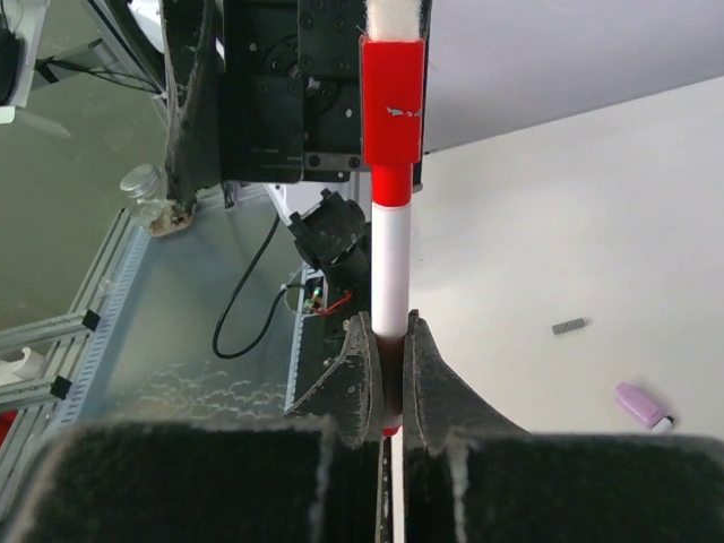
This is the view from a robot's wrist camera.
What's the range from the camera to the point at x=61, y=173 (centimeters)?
152.3 centimeters
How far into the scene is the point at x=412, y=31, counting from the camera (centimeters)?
8.8 centimeters
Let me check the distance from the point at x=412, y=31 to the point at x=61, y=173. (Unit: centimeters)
171.5 centimeters
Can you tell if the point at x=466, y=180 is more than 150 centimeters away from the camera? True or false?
False
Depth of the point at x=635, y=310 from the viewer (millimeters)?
517 millimeters
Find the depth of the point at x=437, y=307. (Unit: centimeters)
61.8 centimeters
